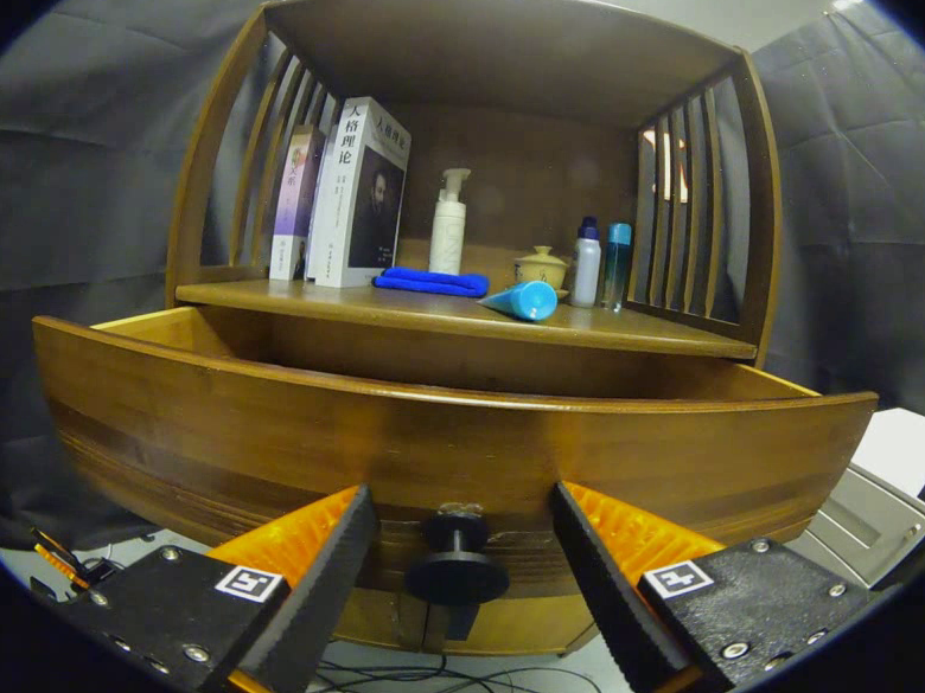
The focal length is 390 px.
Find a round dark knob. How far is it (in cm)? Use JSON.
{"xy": [455, 579], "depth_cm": 10.7}
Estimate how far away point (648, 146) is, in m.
0.541
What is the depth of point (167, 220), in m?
0.724
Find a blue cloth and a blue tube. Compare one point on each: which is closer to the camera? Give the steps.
Blue cloth: pixel (408, 280), depth: about 48.9 cm
Blue tube: pixel (529, 301), depth: about 29.4 cm
Depths: 29.4 < 48.9
Closer: blue tube
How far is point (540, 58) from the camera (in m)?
0.392
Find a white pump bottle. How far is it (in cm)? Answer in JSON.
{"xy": [445, 250], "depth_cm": 52.6}
